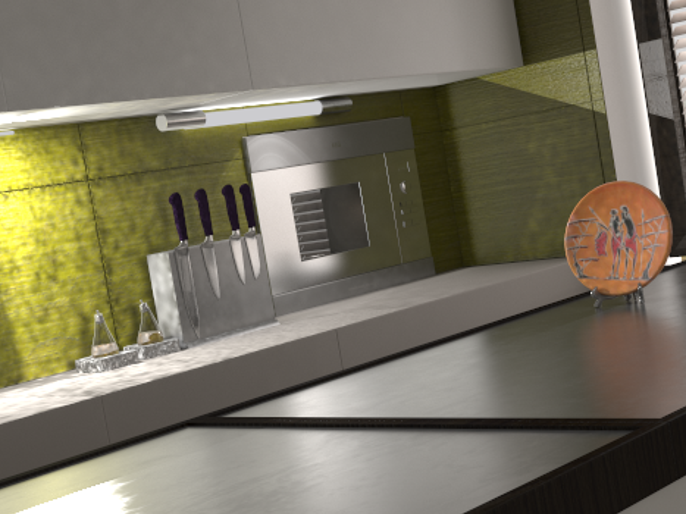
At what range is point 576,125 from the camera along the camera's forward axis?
11.8ft

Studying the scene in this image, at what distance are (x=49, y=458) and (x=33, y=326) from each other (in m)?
0.60

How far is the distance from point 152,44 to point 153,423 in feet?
2.61

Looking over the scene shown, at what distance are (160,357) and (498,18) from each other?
1.43 meters

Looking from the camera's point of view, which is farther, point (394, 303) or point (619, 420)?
point (394, 303)

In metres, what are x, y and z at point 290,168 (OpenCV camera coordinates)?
(-0.14, -0.23, 3.42)

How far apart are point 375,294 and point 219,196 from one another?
540 millimetres

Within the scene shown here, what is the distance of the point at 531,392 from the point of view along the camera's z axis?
1444 millimetres

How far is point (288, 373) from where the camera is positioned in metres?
2.72

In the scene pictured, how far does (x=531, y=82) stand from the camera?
145 inches

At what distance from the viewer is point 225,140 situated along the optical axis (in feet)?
10.7

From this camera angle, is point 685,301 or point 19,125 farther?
point 19,125

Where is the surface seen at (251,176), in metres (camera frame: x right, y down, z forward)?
(-0.23, -0.20, 3.31)

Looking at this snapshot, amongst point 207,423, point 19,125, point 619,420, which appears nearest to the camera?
point 619,420

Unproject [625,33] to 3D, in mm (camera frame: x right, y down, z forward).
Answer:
(776, -617, 3646)

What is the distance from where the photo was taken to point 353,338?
2877mm

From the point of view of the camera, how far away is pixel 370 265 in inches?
142

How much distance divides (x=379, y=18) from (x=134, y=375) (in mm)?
1163

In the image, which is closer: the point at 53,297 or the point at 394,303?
the point at 53,297

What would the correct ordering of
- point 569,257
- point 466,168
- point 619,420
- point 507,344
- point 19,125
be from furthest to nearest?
point 466,168 → point 19,125 → point 569,257 → point 507,344 → point 619,420

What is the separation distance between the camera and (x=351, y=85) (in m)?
3.29

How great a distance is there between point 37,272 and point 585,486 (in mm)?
1976

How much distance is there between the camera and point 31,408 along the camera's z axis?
7.67 feet
